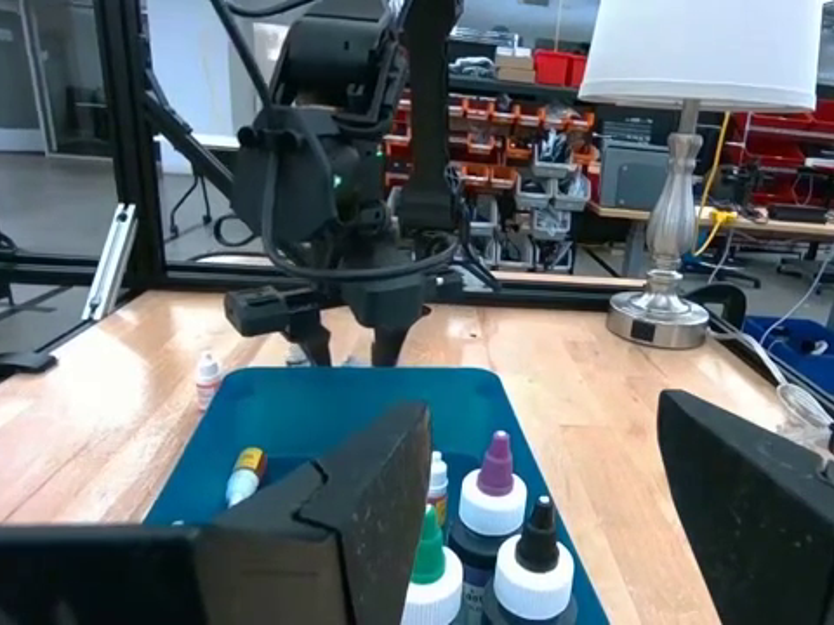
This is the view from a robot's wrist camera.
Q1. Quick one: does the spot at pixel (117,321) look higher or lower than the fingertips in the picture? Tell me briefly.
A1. The spot at pixel (117,321) is higher in the picture.

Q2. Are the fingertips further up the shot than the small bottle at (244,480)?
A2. Yes.

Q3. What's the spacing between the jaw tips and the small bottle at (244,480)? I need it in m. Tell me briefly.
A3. Around 0.303 meters, I'd say.

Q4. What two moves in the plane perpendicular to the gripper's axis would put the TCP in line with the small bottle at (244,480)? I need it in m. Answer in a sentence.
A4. Move the gripper 0.164 meters to the left and 0.164 meters down.

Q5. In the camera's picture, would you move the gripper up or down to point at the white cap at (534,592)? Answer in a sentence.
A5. That's a move down.

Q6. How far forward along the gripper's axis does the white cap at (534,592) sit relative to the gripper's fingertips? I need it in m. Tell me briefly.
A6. Close to 0.048 meters.

